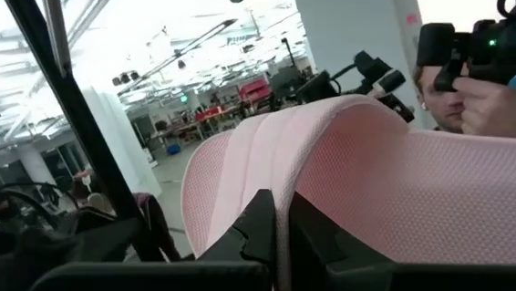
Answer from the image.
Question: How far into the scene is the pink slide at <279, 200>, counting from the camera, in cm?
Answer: 9.2 centimeters.

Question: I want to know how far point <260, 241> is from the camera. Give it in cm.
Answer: 6.6 centimeters.

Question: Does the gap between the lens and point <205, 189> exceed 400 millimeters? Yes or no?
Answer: No.

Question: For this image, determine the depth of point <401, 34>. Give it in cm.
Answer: 302.0 centimeters.

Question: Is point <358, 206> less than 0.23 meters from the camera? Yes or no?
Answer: Yes.

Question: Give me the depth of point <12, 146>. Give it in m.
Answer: 4.752 meters.

